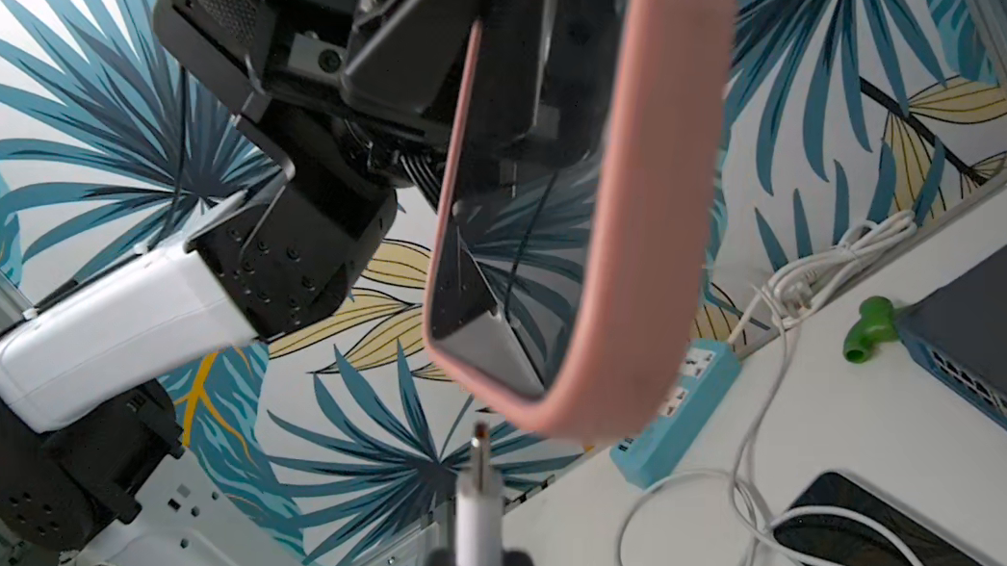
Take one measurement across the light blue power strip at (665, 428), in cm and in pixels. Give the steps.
Physical span ≈ 16.3 cm
Opposite edges: (627, 478), (728, 346)
Span in pixels = √((728 − 627)² + (478 − 346)²) = 166 px
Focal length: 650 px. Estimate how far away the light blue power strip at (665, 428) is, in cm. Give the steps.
Distance from the camera = focal length × physical span / span in pixels = 650 × 16.3 / 166 = 63.8 cm
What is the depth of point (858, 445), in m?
0.52
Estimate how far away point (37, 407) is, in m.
0.36
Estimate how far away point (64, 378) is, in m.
0.36
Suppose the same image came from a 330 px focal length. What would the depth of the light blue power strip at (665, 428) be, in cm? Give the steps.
Distance from the camera = focal length × physical span / span in pixels = 330 × 16.3 / 166 = 32.4 cm
